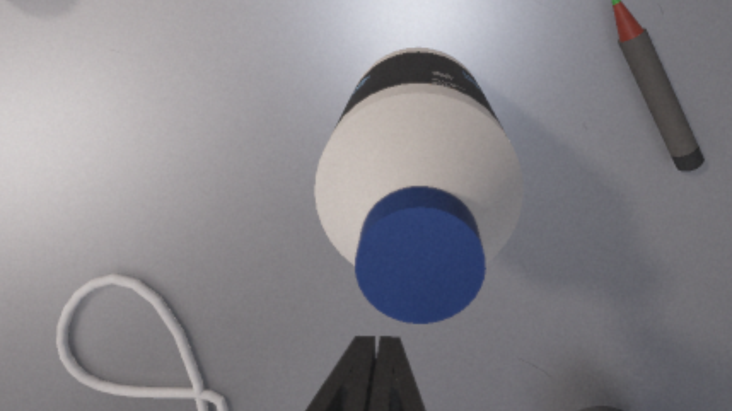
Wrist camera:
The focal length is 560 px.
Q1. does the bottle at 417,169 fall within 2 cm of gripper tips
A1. no

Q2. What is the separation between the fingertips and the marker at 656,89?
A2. ~18.4 cm

